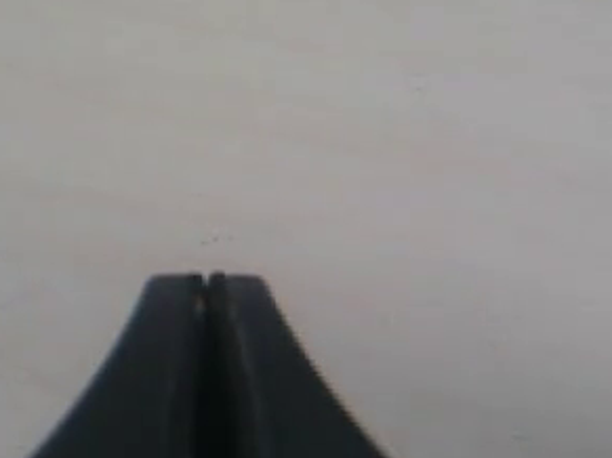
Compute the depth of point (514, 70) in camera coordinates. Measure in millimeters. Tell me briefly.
The depth of point (514, 70) is 502 mm.

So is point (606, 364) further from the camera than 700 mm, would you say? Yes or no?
no

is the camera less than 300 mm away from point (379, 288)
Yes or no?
no

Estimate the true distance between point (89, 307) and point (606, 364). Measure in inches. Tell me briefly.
Straight-line distance, point (89, 307) to point (606, 364): 7 in.

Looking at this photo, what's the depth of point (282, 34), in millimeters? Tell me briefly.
The estimated depth of point (282, 34) from the camera is 489 mm.

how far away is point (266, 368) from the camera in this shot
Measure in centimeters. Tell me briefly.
Looking through the camera, point (266, 368) is about 9 cm away.

